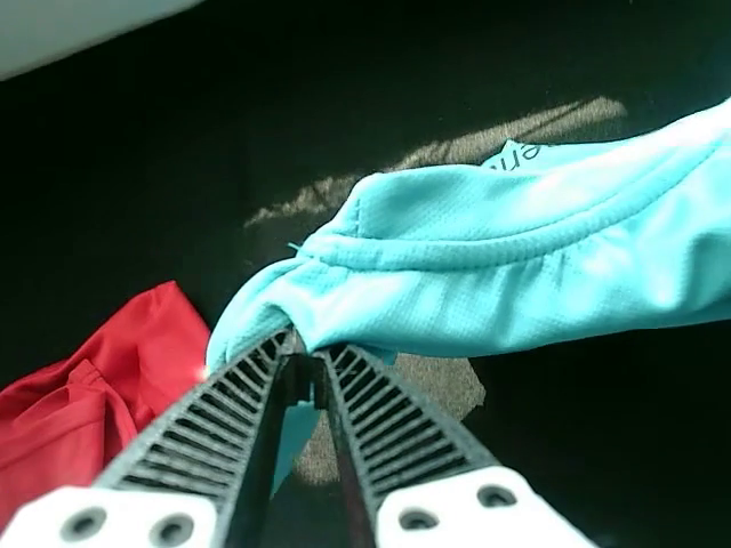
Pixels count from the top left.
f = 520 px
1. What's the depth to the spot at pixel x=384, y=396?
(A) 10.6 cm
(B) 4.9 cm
A
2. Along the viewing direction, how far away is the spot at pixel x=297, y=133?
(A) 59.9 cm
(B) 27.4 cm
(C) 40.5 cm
C
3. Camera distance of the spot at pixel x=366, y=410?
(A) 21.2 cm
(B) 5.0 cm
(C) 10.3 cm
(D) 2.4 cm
C
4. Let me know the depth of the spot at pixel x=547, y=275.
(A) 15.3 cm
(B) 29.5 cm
A
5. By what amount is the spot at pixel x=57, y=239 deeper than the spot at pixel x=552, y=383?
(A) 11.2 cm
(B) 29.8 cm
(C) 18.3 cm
A
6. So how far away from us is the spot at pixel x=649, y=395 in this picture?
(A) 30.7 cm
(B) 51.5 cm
A
